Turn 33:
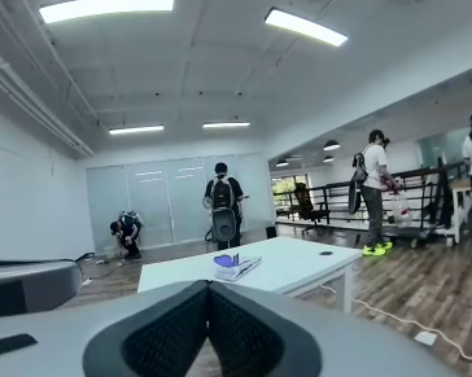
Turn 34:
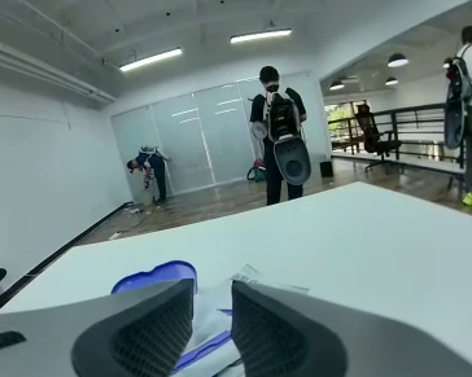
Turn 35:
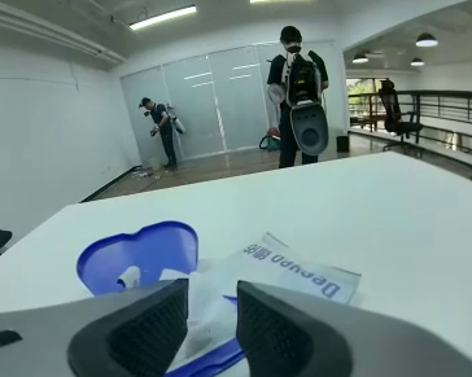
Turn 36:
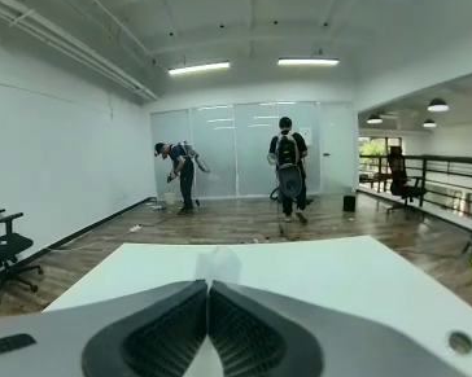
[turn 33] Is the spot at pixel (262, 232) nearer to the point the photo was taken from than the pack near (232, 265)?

nope

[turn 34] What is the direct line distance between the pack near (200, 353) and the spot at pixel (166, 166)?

4.80 m

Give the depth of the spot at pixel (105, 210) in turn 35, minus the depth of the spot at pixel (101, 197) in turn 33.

-4.04 m

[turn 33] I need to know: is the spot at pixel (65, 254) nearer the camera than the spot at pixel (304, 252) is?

nope

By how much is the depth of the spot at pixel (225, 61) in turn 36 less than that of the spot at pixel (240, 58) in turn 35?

0.62 m

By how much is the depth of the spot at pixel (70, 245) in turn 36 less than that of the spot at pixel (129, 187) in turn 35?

1.12 m

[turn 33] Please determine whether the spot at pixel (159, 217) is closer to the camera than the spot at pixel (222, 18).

nope

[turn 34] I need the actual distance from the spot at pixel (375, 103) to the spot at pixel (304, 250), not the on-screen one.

7.20 m

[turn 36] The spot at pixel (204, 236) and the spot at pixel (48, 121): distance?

2.75 m

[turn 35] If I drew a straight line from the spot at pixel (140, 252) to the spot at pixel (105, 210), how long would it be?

0.30 m

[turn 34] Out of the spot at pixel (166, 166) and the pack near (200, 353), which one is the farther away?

the spot at pixel (166, 166)

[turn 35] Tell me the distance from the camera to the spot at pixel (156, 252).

0.16 m

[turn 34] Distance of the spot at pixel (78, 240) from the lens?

2.56 m

